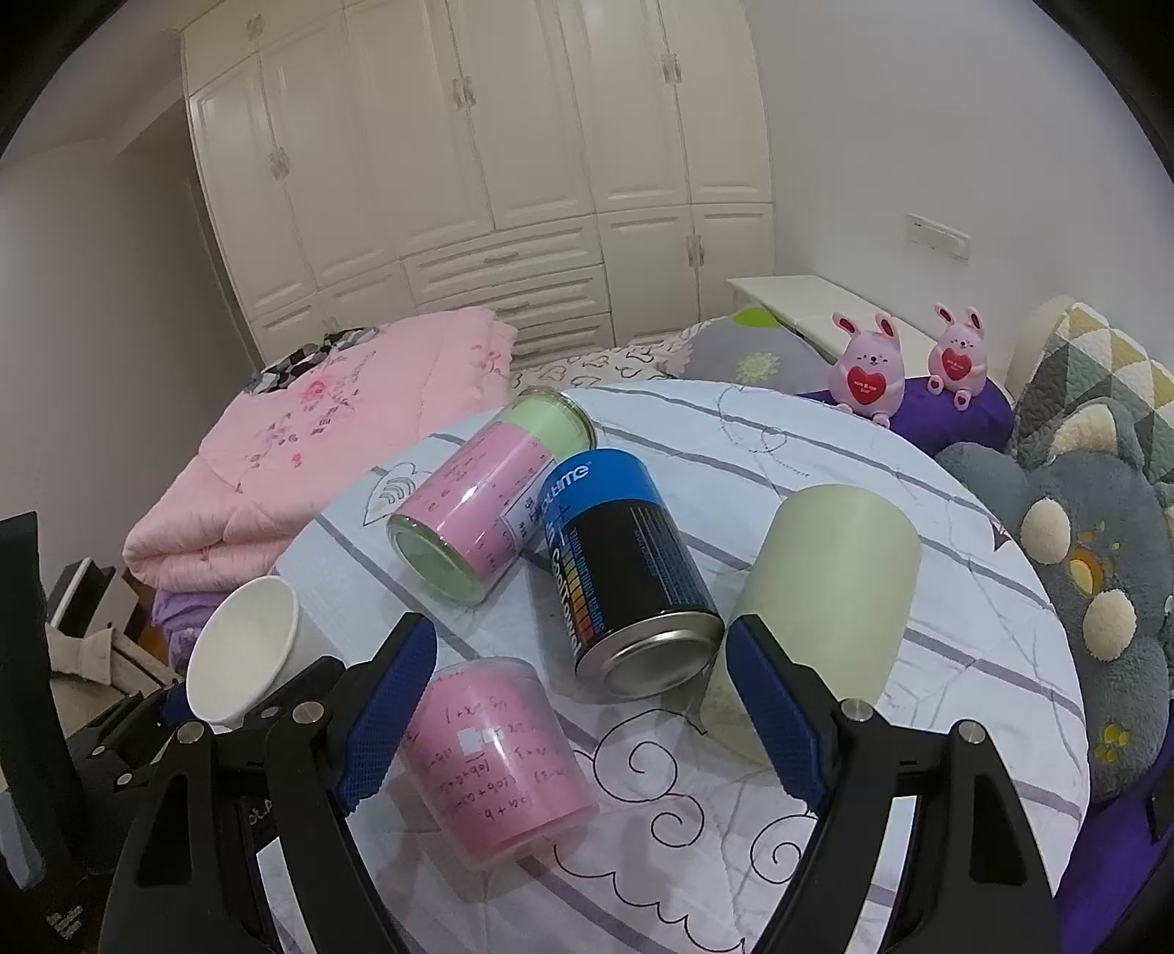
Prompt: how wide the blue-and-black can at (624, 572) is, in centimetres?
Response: 5.8

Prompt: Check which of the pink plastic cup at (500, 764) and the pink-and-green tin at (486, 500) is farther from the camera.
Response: pink-and-green tin

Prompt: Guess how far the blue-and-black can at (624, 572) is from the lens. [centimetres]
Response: 17.5

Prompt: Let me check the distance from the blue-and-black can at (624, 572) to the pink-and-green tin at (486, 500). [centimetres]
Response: 8.8

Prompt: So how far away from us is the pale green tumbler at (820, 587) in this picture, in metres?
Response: 0.145

